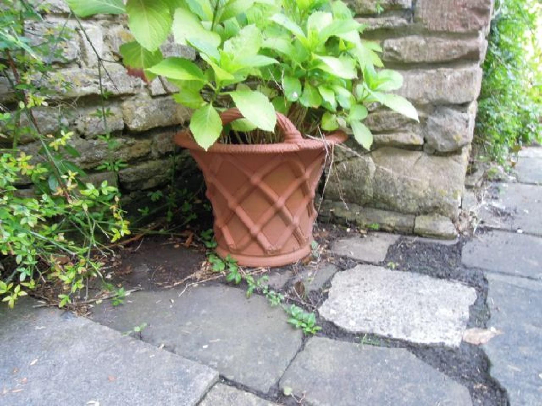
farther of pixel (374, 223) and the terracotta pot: pixel (374, 223)
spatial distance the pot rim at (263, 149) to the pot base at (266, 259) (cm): 32
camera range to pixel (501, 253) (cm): 165
